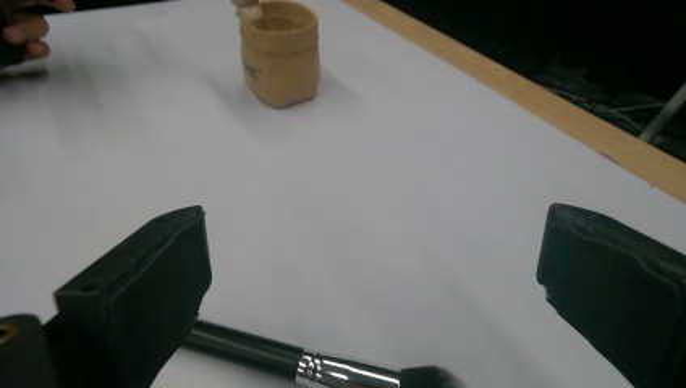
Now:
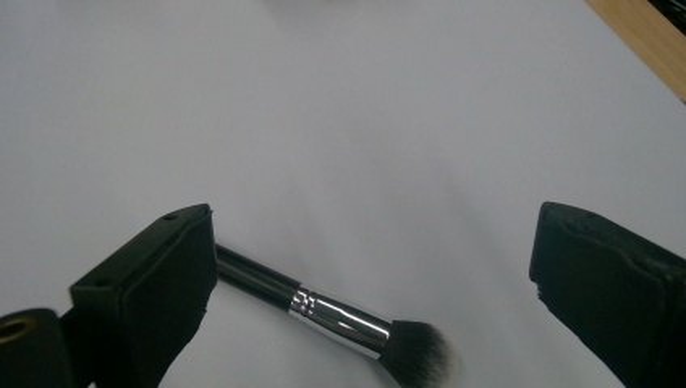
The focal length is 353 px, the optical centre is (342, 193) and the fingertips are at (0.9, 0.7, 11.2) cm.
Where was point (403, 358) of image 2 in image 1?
out of view
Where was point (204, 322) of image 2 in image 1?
out of view
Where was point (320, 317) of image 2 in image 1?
[328, 378]
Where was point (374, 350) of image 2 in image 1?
out of view
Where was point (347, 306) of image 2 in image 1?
[353, 362]
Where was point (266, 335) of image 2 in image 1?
out of view
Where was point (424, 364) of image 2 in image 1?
out of view
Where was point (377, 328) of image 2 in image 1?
[387, 379]
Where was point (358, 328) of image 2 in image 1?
[368, 383]
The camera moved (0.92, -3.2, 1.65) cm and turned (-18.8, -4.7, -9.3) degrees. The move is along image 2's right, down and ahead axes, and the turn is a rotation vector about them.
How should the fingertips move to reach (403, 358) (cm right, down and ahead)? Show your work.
Same point in image 1: out of view, so can't triangulate
Depth by eye ≈ 16.5 cm
Right of the camera = (x - centre x) · depth / focal length = (403 - 342) · 16.5 / 353 = 2.9 cm
Down from the camera = (y - centre y) · depth / focal length = (358 - 193) · 16.5 / 353 = 7.7 cm
Offset = (right, down, depth) - fingertips = (2.9, 7.7, 16.5) - (0.9, 0.7, 11.2) = (2.0, 7.0, 5.3) cm
Is that point where the fingertips would close? no
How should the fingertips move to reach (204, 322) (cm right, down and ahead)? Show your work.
Same point in image 1: out of view, so can't triangulate
Depth by eye ≈ 18.3 cm
Right of the camera = (x - centre x) · depth / focal length = (204 - 342) · 18.3 / 353 = -7.2 cm
Down from the camera = (y - centre y) · depth / focal length = (322 - 193) · 18.3 / 353 = 6.7 cm
Offset = (right, down, depth) - fingertips = (-7.2, 6.7, 18.3) - (0.9, 0.7, 11.2) = (-8.1, 6.0, 7.1) cm
Is that point where the fingertips would close? no
